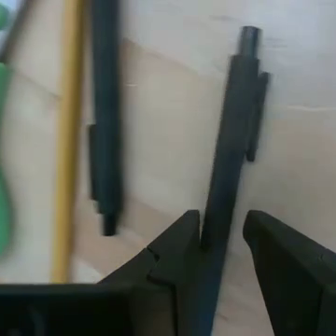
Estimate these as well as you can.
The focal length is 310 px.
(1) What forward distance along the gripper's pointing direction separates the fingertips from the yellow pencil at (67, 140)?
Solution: 0.018 meters
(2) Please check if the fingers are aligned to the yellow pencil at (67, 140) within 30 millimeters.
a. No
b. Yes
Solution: a
